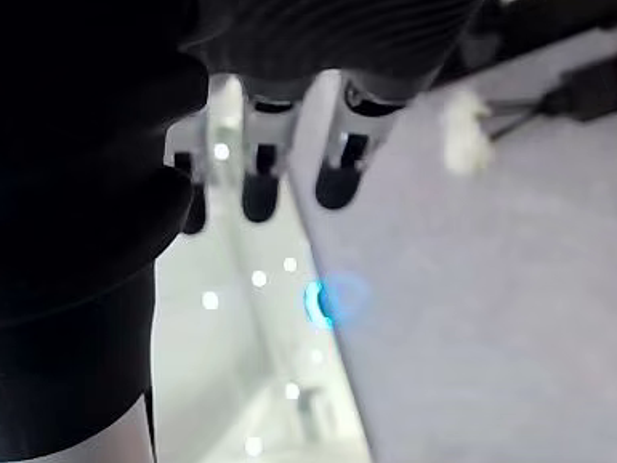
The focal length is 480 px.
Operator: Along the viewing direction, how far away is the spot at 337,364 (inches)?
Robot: About 21.9 inches from the camera.
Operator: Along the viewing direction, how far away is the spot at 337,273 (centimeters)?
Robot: About 54.8 centimeters from the camera.
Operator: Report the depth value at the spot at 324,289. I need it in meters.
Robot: I'd estimate 0.553 meters.
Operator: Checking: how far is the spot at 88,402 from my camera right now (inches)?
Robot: The camera is 2.4 inches from the spot at 88,402.
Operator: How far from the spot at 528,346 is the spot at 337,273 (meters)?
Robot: It comes to 0.195 meters.
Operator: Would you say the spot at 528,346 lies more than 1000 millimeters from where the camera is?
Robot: No.
